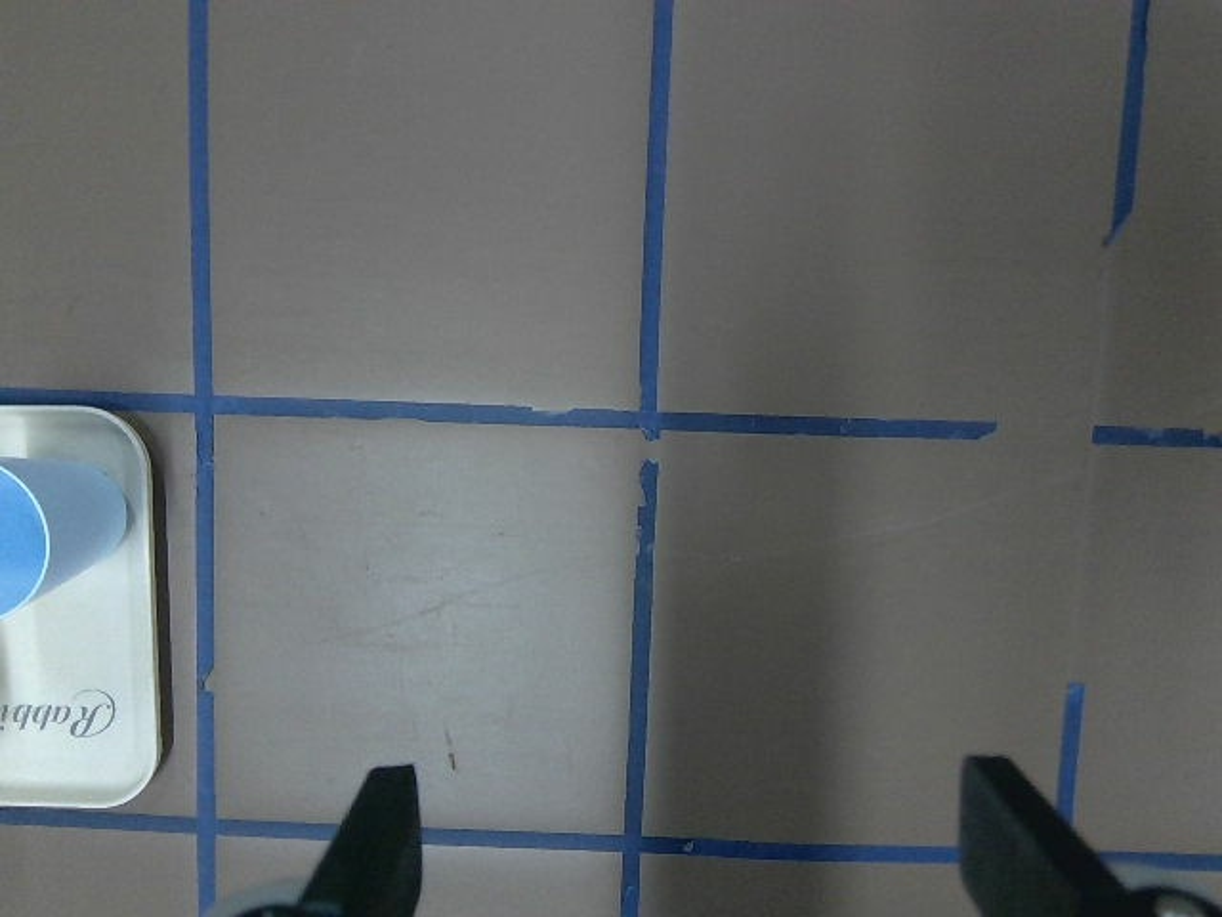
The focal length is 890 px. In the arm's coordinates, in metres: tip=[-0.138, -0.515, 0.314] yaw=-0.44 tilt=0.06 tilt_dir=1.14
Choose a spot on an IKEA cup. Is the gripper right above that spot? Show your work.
IKEA cup: pixel (62, 507)
Going straight down, the gripper lands at: (644, 534)
Error right in the image ≈ -0.276 m
Error up in the image ≈ 0.027 m
Image right, in the arm's axes = (cos(yaw), sin(yaw)) = (cos(-0.44), sin(-0.44)) = (0.905, -0.426)
Image up, in the arm's axes = (-sin(yaw), cos(yaw)) = (0.426, 0.905)
Move = error right × image right + error up × image up = -0.276 × (0.905, -0.426) + 0.027 × (0.426, 0.905) = (-0.238, 0.142) m
Goal = tip + move = (-0.138, -0.515) + (-0.238, 0.142) = (-0.376, -0.373) m
Distance to move = √((-0.238)² + 0.142²) = 0.277 m
Lined up (within 0.02 m)? 0.277 ≥ 0.02, so no
